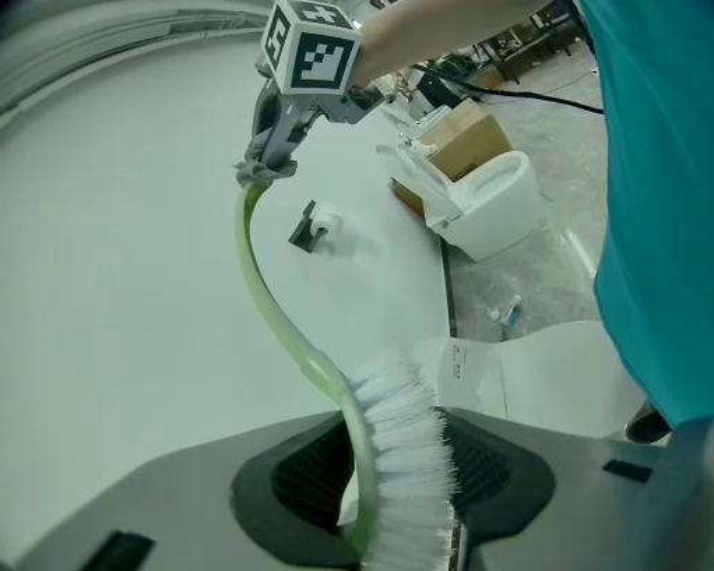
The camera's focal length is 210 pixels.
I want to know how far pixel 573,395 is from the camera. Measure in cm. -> It's 33.7 cm away.
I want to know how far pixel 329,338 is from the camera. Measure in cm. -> It's 70.9 cm away.
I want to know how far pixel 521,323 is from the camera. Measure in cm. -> It's 90.5 cm away.
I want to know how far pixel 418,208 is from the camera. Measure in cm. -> It's 149.4 cm away.
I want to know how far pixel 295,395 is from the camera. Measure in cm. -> It's 56.2 cm away.
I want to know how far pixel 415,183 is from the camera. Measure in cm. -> It's 99.5 cm away.
